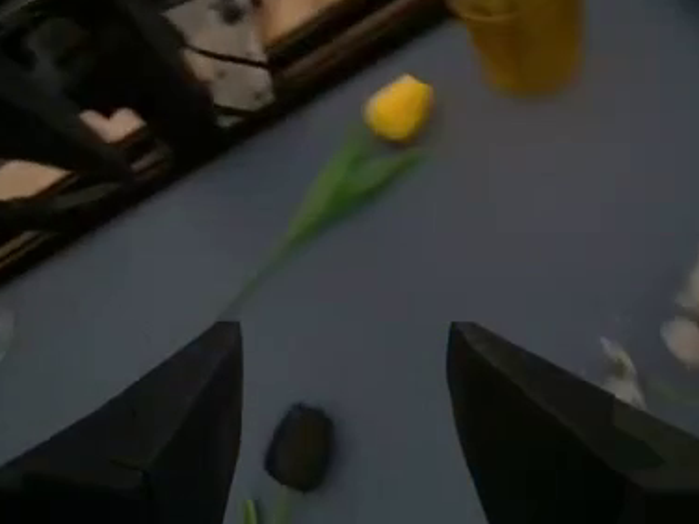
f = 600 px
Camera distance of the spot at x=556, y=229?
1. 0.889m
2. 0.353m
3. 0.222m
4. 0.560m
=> 2
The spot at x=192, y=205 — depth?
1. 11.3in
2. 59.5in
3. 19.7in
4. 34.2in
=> 3
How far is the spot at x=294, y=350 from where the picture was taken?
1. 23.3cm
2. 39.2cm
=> 2
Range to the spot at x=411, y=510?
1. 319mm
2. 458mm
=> 1
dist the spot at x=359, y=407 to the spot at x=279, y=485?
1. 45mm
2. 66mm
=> 2
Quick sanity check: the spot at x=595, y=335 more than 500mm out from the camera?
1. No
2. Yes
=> 1
